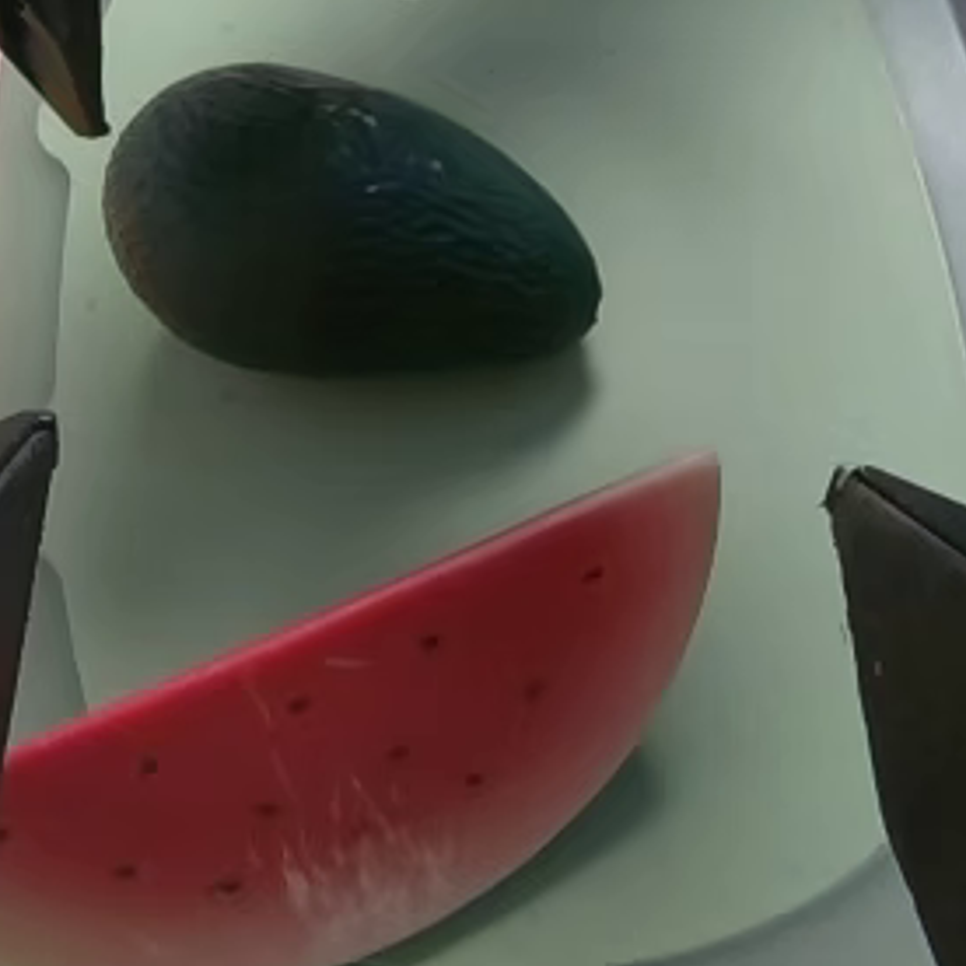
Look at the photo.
how wide would u say the avocado @ (348, 229) is
[a] 0.03 metres [b] 0.06 metres [c] 0.01 metres [d] 0.02 metres

[b]

Estimate, in the real 3D scene, the distance from the watermelon wedge @ (348, 740) to the avocado @ (348, 229).
[a] 0.09 metres [b] 0.17 metres

[a]

So how long's the avocado @ (348, 229)?
[a] 0.18 metres [b] 0.09 metres [c] 0.36 metres [d] 0.05 metres

[b]

Distance of the watermelon wedge @ (348, 740) from the lens?
[a] 0.19 metres [b] 0.13 metres [c] 0.27 metres

[a]

From this vantage point, how far off is the avocado @ (348, 229)?
[a] 0.24 metres [b] 0.15 metres [c] 0.39 metres

[a]

